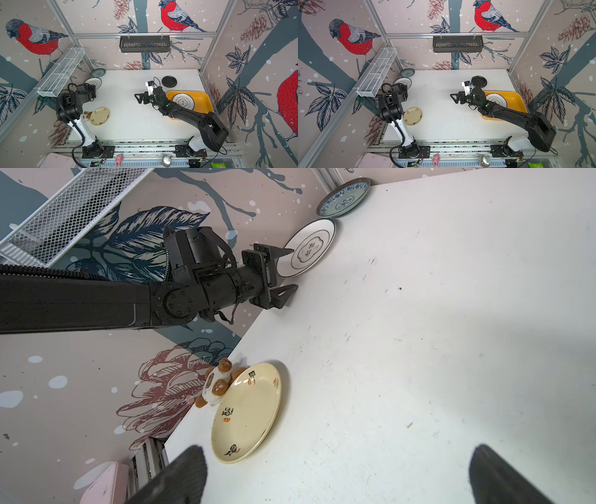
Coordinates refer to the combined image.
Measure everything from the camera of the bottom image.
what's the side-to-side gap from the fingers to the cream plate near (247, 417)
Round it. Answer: left: 15 centimetres
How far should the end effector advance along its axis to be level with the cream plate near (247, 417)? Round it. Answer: 26 centimetres
